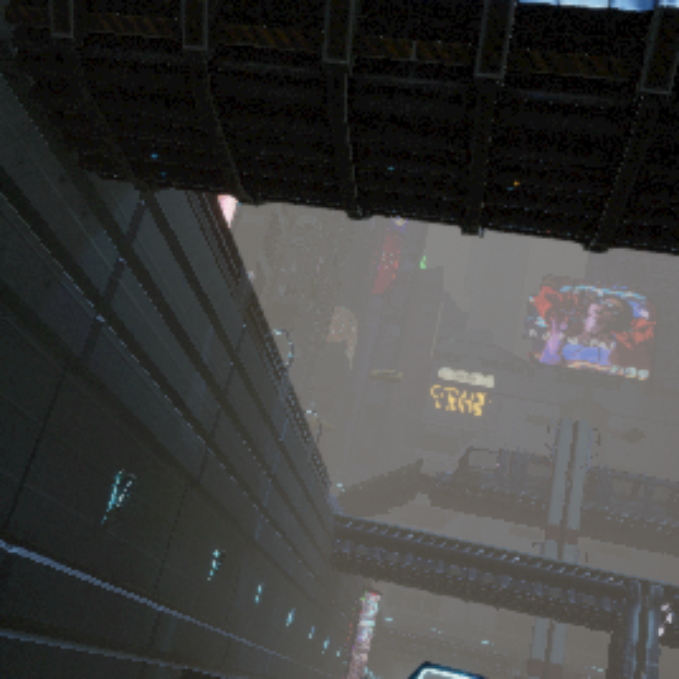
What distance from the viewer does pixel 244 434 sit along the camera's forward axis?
18913 millimetres

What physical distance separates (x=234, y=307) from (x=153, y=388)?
12.5 ft

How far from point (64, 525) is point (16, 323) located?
3403 millimetres

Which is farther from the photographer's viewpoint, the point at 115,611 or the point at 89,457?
the point at 115,611

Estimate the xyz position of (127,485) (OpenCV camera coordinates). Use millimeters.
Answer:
(-3378, 2322, 12734)

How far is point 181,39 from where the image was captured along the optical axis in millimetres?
7483

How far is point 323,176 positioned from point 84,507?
6.30m

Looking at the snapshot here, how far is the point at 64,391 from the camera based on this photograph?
34.7 feet

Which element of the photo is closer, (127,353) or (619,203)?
(619,203)

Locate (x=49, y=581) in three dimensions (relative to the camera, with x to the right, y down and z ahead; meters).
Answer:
(-3.85, 3.21, 10.55)

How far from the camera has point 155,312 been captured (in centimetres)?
1257

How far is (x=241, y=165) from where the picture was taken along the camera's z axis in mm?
8796

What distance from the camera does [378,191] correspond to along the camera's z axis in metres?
8.90

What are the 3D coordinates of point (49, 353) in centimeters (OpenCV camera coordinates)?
(-365, 18, 1005)

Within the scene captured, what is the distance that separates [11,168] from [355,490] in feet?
179

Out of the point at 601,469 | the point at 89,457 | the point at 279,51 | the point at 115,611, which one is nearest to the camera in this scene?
the point at 279,51

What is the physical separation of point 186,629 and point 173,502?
3.23 metres

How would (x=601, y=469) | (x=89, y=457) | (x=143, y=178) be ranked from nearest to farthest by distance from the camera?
1. (x=143, y=178)
2. (x=89, y=457)
3. (x=601, y=469)

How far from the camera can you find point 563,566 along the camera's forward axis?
33.9 m

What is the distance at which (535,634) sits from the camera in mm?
54124

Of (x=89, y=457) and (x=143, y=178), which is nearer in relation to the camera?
(x=143, y=178)

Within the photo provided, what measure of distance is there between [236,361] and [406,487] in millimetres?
45369

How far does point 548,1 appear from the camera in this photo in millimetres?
6772
